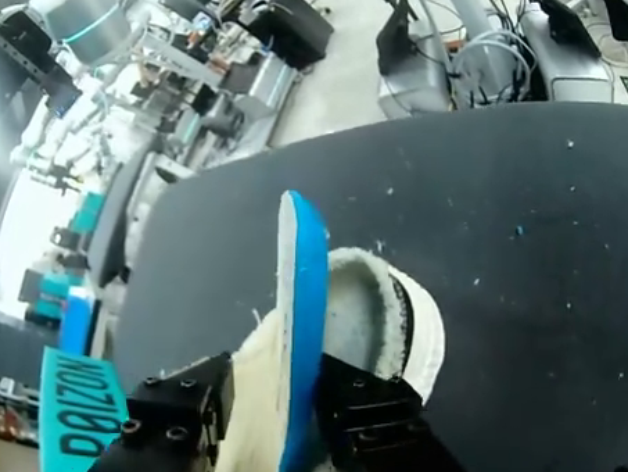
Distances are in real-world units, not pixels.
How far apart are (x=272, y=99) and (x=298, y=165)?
174.0 cm

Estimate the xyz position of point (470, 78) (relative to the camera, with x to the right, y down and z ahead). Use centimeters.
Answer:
(48.9, -47.4, 70.3)

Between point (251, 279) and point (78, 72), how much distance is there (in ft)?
4.437

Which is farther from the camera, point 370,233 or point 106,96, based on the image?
point 106,96

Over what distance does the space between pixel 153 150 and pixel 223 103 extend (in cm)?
117.5

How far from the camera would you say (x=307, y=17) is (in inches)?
67.03

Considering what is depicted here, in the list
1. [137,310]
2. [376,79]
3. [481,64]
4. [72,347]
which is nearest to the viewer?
[137,310]

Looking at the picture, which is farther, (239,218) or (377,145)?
(239,218)

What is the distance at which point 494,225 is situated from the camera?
13.7 centimetres

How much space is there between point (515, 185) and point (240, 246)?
0.797ft

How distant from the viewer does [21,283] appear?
1068 mm

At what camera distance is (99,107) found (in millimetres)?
1456

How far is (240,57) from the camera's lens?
1.856m

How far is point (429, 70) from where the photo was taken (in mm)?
764

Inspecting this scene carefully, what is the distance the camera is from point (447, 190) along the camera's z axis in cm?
16.3

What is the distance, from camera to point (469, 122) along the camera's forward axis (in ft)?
0.544

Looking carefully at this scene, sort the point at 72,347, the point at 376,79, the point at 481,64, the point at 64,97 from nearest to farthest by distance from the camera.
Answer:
the point at 64,97
the point at 481,64
the point at 72,347
the point at 376,79

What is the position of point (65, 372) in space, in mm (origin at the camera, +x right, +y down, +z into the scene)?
(-422, 235, 329)

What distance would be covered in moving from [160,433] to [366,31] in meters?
2.208

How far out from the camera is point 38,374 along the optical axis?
94.2 cm

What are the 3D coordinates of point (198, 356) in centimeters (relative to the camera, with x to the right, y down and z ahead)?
(-11.5, 12.3, 26.5)

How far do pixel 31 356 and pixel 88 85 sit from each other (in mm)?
1658

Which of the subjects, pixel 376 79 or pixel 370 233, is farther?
pixel 376 79
